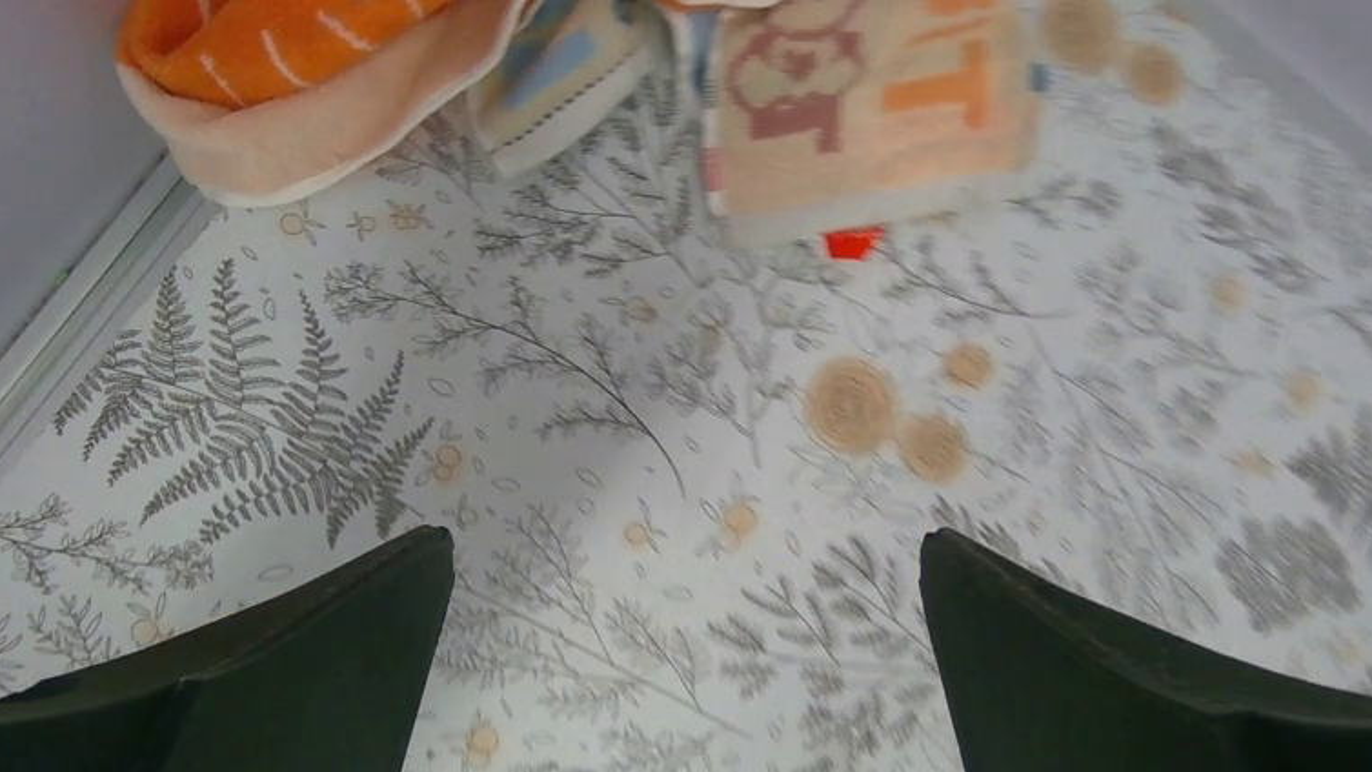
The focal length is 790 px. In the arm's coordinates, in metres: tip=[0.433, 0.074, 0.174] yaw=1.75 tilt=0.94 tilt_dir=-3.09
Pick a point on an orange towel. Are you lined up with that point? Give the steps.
Orange towel: pixel (232, 53)
Where the gripper would land if lowered vertically: (619, 516)
Gap right in the image ~ -0.134 m
Gap up in the image ~ 0.155 m
Image right, in the arm's axes = (cos(yaw), sin(yaw)) = (cos(1.75), sin(1.75)) = (-0.178, 0.984)
Image up, in the arm's axes = (-sin(yaw), cos(yaw)) = (-0.984, -0.178)
Move = gap right * image right + gap up * image up = -0.134 * (-0.178, 0.984) + 0.155 * (-0.984, -0.178) = (-0.129, -0.159) m
Target = tip + move = (0.433, 0.074) + (-0.129, -0.159) = (0.304, -0.085) m
Distance to move = sqrt((-0.129)**2 + (-0.159)**2) = 0.205 m
Lined up (within 0.02 m)? 0.205 >= 0.02, so no
